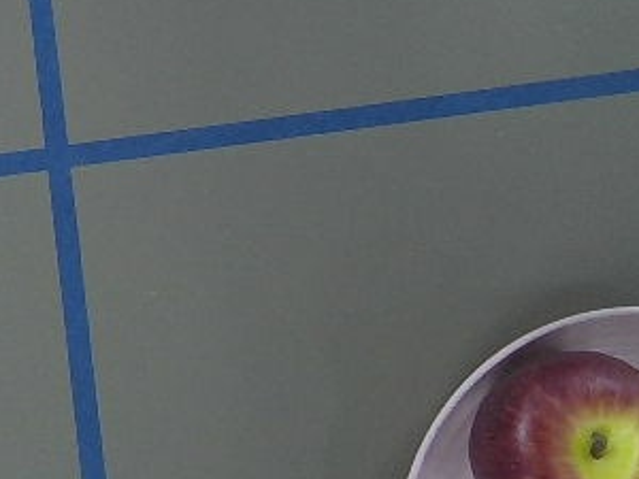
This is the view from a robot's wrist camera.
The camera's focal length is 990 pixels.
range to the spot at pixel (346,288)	0.431 meters
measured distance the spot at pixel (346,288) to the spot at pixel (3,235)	0.151 meters
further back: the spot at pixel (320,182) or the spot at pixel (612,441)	the spot at pixel (320,182)
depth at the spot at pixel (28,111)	0.425 meters
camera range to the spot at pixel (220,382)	0.422 meters
